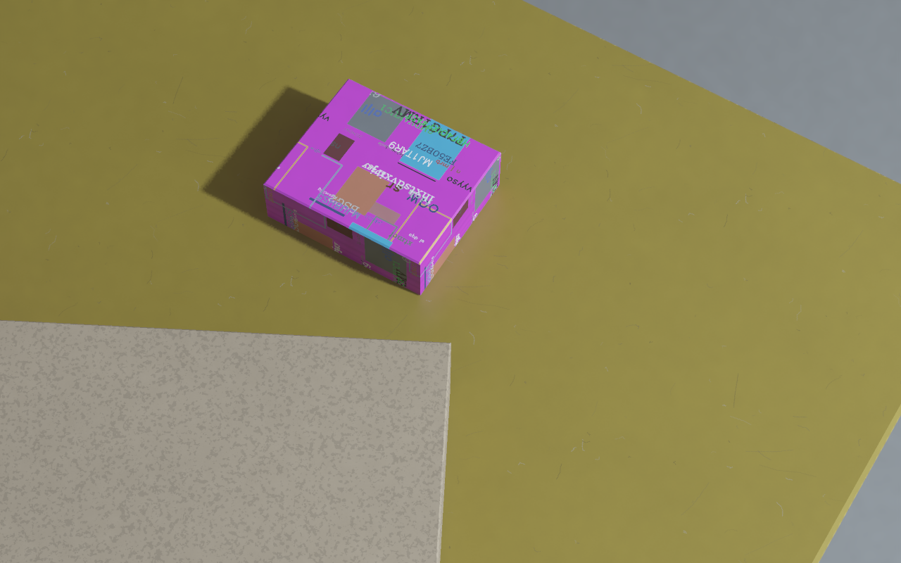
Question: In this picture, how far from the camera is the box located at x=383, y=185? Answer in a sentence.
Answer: The box located at x=383, y=185 sits 79.6 centimeters from the camera.

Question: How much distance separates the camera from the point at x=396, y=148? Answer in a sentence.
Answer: From the viewpoint of this photo, the point at x=396, y=148 is 80.7 centimeters away.

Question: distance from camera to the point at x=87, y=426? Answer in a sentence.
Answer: From the viewpoint of this photo, the point at x=87, y=426 is 70.8 centimeters away.

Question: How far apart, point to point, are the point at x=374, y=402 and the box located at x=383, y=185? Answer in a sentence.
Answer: distance from the point at x=374, y=402 to the box located at x=383, y=185 is roughly 12.5 centimeters

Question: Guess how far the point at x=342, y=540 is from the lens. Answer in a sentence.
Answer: From where the picture was taken, the point at x=342, y=540 is about 68.3 centimeters away.

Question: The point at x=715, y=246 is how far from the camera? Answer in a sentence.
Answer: The camera is separated from the point at x=715, y=246 by 81.3 centimeters.

